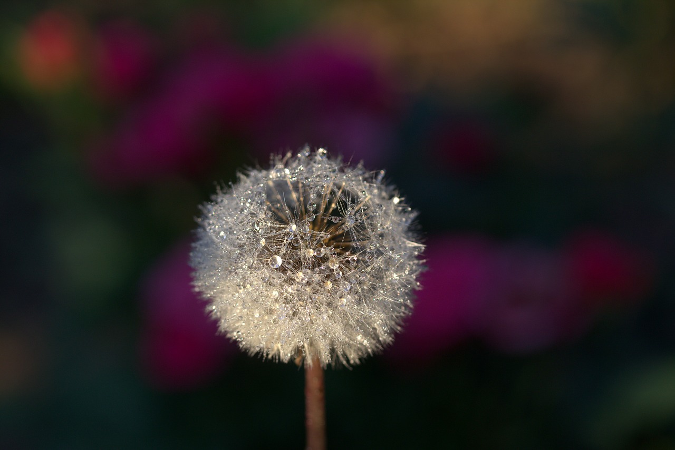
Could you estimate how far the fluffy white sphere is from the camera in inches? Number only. 6
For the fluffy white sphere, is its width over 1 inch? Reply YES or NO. YES.
